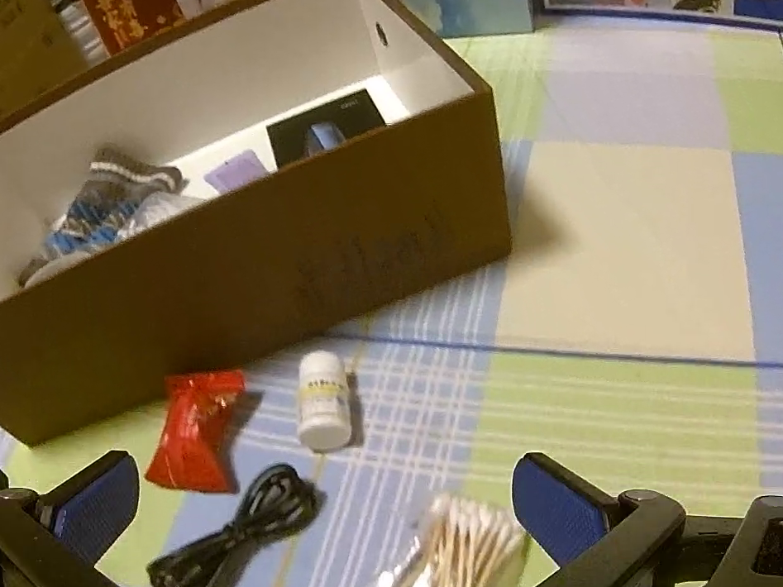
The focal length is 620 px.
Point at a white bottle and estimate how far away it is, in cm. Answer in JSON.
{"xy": [325, 393], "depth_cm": 31.0}
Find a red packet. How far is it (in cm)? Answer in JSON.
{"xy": [201, 401], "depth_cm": 33.0}
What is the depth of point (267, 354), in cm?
36.7
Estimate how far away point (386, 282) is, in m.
0.348
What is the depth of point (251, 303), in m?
0.332
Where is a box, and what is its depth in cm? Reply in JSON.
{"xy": [366, 221], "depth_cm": 31.1}
